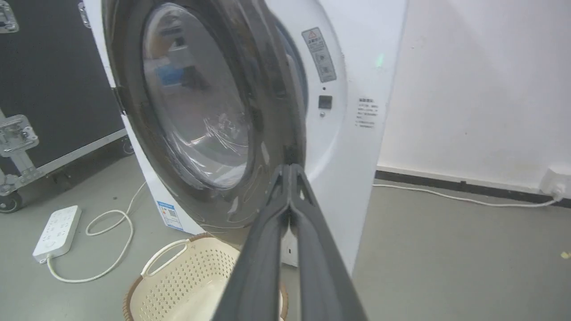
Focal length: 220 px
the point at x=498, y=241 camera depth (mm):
660
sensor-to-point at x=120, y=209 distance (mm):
872
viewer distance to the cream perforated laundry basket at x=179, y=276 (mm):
532
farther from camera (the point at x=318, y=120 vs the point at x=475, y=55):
point at x=475, y=55
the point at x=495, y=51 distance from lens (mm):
648
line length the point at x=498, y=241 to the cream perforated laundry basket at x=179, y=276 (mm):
955
